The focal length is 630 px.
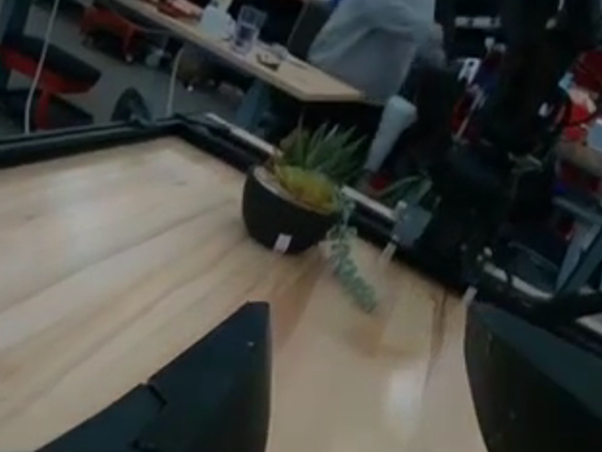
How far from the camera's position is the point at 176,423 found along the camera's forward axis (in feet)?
0.211

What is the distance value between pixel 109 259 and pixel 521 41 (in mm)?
404

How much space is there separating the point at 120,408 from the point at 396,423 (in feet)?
1.319

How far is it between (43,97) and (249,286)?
2770 millimetres

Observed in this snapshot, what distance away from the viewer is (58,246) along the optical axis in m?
0.457

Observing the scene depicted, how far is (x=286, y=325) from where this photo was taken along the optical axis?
0.500m

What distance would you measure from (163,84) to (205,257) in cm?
336.0

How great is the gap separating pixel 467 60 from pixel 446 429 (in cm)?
34.7

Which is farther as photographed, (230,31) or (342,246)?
(230,31)

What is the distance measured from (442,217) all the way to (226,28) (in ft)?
5.769

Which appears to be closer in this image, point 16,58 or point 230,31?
point 230,31

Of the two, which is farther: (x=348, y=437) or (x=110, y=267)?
(x=110, y=267)

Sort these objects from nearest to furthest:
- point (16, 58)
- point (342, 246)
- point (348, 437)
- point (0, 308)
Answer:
point (0, 308) → point (348, 437) → point (342, 246) → point (16, 58)

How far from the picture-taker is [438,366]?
55.4 centimetres

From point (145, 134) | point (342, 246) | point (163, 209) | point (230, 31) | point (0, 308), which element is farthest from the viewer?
point (230, 31)

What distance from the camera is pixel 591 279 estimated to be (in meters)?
2.777

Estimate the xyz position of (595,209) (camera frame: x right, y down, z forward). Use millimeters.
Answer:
(1269, -71, 2658)

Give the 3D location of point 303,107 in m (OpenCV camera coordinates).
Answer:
(0.010, -0.412, 2.176)

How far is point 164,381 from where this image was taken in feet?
0.246

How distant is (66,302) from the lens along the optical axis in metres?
0.402

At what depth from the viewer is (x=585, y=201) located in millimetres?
2681

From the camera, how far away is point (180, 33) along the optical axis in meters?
2.168

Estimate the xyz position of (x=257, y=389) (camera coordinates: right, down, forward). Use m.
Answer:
(-0.006, 0.023, 0.088)
